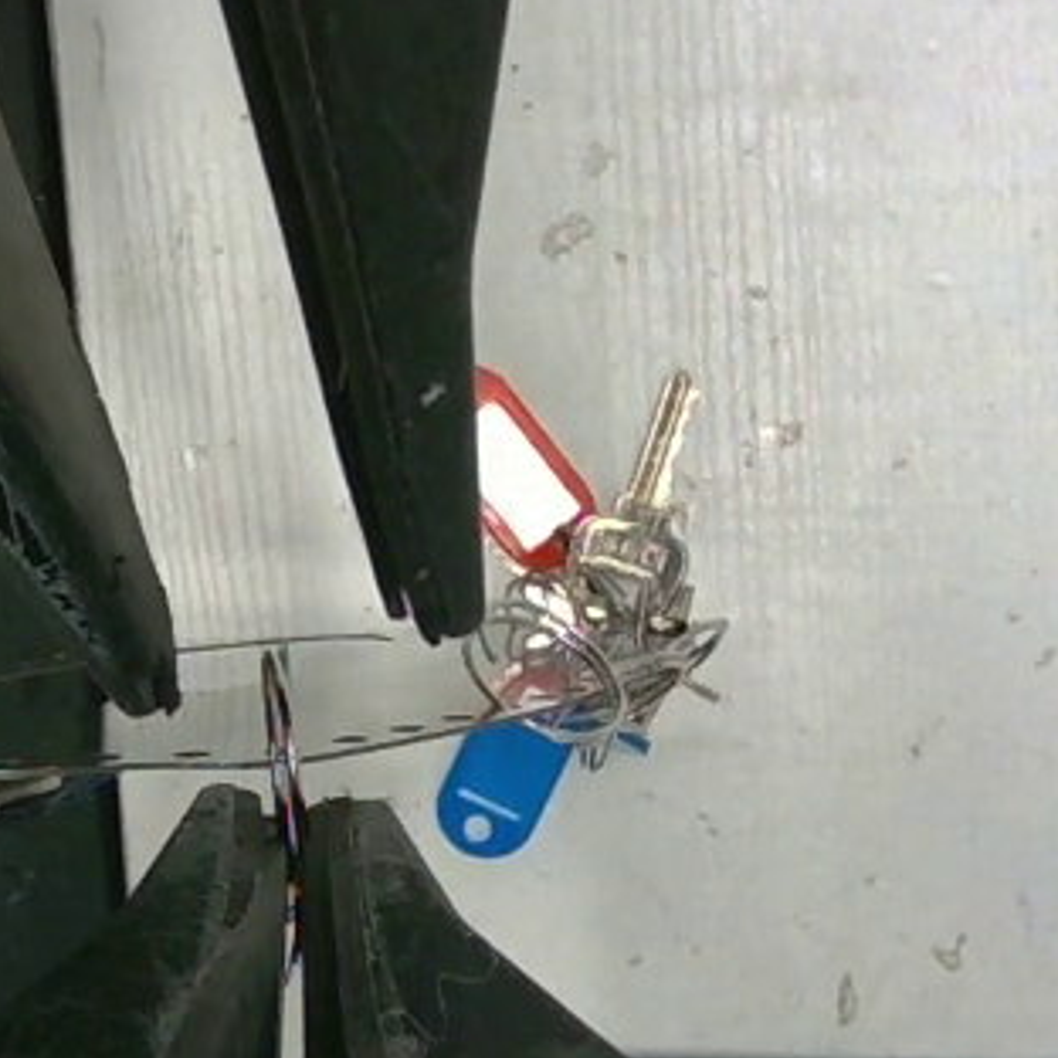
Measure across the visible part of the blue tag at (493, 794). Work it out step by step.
True size ≈ 3.1 cm
Edge pixels: (464, 853), (528, 726)
Apparent size = sqrt((528 - 464)^2 + (853 - 726)^2) = 142 px
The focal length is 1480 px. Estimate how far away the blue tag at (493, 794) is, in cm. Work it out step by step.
Depth = focal length * true size / apparent size = 1480 * 3.1 / 142 = 32.3 cm
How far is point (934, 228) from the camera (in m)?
0.303
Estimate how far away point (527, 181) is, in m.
0.313
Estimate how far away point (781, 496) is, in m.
0.311
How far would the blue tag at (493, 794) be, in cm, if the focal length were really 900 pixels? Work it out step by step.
Depth = focal length * true size / apparent size = 900 * 3.1 / 142 = 19.6 cm
